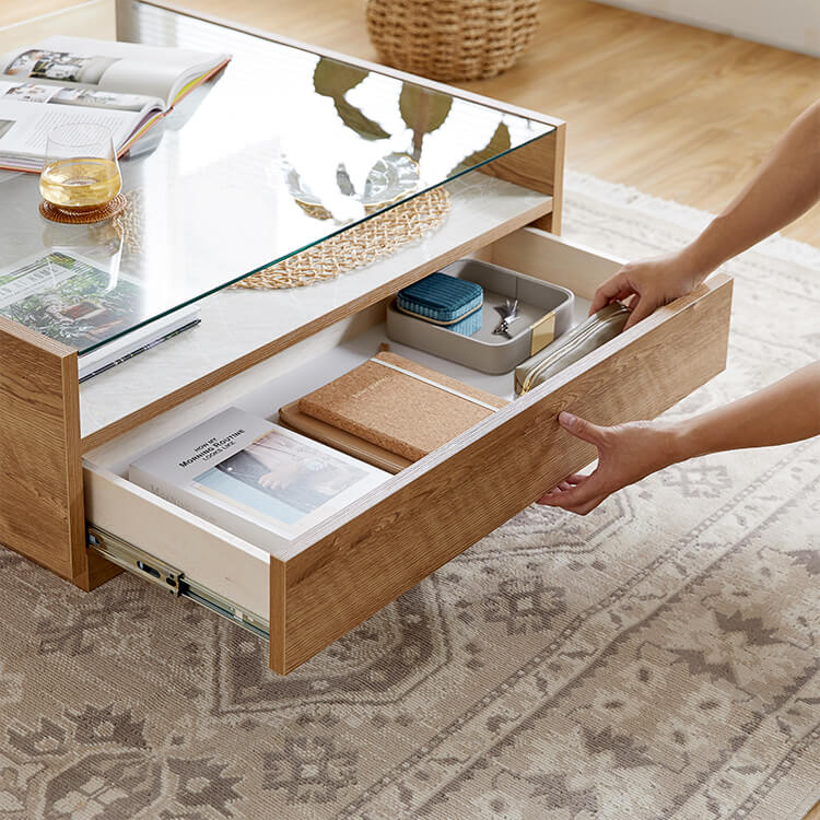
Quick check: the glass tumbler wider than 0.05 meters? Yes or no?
Yes
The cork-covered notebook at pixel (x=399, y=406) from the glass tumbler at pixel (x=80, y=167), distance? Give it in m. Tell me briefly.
The distance is about 0.44 meters.
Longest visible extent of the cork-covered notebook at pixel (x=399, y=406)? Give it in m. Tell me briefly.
0.22 meters.
